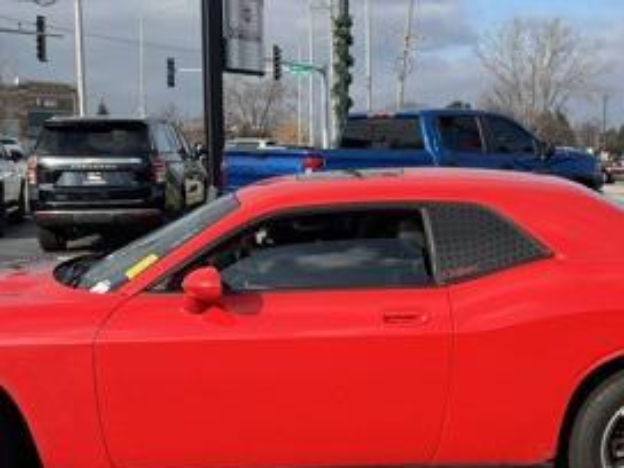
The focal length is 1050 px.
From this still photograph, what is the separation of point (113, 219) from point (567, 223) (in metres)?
10.1

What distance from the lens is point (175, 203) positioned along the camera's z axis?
47.9 feet

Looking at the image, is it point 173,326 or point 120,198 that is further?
point 120,198

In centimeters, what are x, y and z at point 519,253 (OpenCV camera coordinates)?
(84, 8, 423)

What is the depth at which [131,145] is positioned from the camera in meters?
14.0

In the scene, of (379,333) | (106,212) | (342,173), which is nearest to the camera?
(379,333)

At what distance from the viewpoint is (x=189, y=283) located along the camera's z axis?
13.0 feet

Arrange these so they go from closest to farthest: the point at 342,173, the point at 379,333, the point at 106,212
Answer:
the point at 379,333 < the point at 342,173 < the point at 106,212

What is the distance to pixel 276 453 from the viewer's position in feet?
13.4

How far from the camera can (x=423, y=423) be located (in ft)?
13.3

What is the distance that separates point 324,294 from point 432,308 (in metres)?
0.43

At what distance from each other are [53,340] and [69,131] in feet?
34.2

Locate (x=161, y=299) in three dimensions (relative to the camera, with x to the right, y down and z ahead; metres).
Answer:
(-0.59, 0.26, 4.15)

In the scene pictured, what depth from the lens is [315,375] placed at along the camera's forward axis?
4023 millimetres

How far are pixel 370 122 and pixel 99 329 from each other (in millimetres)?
11090

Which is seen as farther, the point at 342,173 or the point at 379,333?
the point at 342,173

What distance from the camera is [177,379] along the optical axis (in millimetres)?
4038

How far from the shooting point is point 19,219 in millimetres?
19588

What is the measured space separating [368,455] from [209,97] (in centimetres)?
951

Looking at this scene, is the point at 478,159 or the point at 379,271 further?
the point at 478,159

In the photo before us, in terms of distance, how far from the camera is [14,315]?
165 inches

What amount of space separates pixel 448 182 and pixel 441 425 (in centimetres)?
104

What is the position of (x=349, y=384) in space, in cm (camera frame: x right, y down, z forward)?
(15, 58, 403)
